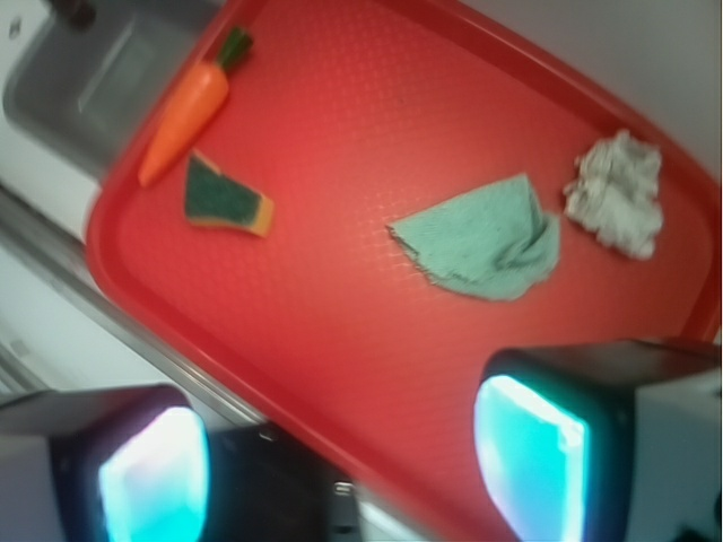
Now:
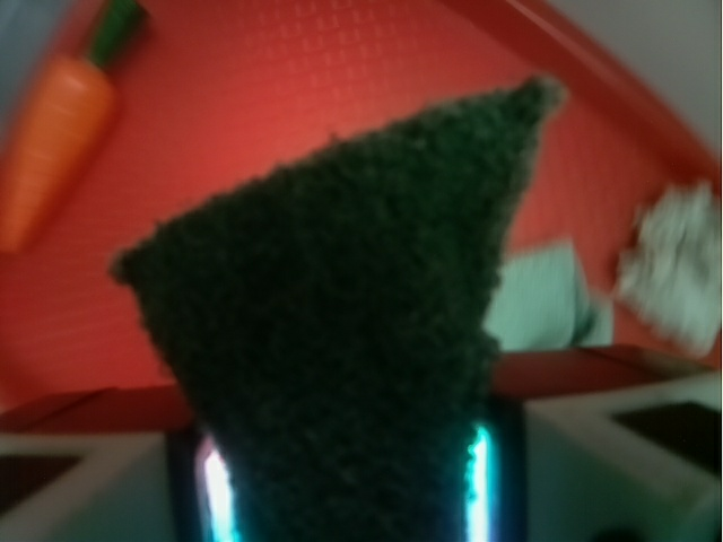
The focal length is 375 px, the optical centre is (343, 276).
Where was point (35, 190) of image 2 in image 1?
[170, 143]
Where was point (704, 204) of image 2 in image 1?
[629, 152]
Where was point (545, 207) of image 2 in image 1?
[508, 155]
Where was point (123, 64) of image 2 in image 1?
[233, 69]
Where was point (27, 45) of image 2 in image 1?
[166, 55]
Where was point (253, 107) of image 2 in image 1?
[315, 95]
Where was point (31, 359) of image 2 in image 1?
[147, 262]
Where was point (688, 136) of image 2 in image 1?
[610, 105]
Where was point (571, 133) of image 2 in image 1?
[523, 108]
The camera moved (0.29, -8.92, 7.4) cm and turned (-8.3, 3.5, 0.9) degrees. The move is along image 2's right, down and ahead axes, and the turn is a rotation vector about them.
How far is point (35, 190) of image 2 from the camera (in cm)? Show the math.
Same point in image 1: (170, 143)
Lens distortion: too large to triangulate
Depth by eye ≈ 16.3 cm
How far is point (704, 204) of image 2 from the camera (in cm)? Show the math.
Same point in image 1: (629, 152)
Lens distortion: too large to triangulate
Depth by eye ≈ 16.7 cm
